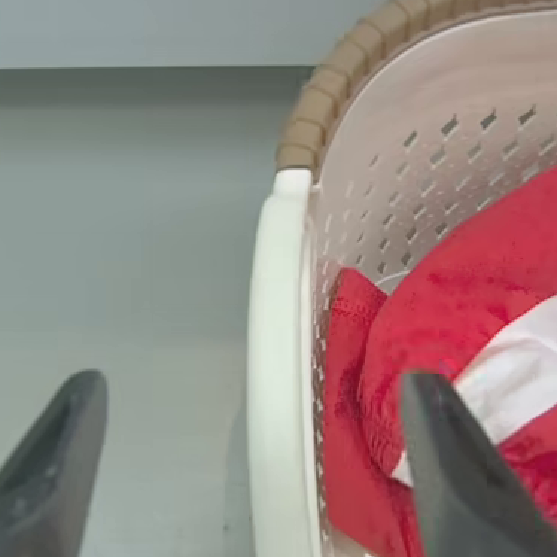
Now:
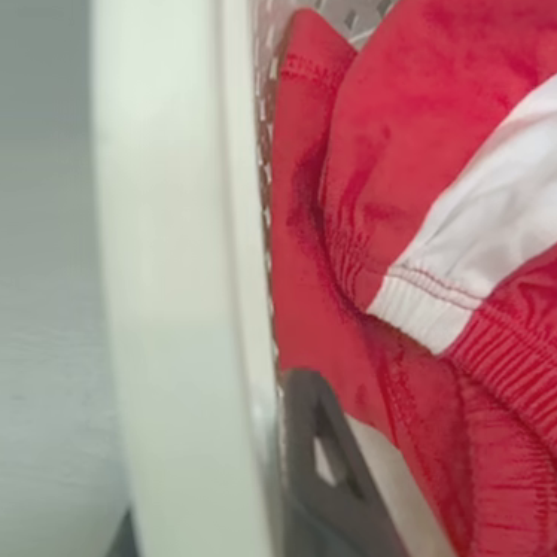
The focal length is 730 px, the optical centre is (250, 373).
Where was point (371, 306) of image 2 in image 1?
[394, 472]
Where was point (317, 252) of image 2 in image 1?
[356, 433]
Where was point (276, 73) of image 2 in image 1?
[328, 307]
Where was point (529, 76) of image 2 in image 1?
[501, 317]
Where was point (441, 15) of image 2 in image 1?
[439, 279]
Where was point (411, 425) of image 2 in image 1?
out of view
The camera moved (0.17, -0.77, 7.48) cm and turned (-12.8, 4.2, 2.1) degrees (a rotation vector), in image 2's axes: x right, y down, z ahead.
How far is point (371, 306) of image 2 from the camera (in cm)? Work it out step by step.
Same point in image 1: (394, 472)
Lens distortion: small
Corrected for the turn = (394, 472) rotated by (12.8, -4.2, -2.1) degrees = (339, 304)
Disparity in x = 339 - 371 = -32 px
Pixels from centre = 339 - 250 = 89 px
Depth = (focal length * move right - pixels from centre * move ahead) / disparity = (730 * 0.17 - 89 * 7.48) / (-32) = (124.1 - 665.72) / (-32) = -541.62 / (-32) = 16.9 cm
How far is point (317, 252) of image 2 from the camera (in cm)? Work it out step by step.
Same point in image 1: (356, 433)
Lens distortion: small
Corrected for the turn = (356, 433) rotated by (12.8, -4.2, -2.1) degrees = (301, 266)
Disparity in x = 301 - 317 = -16 px
Pixels from centre = 301 - 250 = 51 px
Depth = (focal length * move right - pixels from centre * move ahead) / disparity = (730 * 0.17 - 51 * 7.48) / (-16) = (124.1 - 381.48) / (-16) = -257.38 / (-16) = 16.1 cm
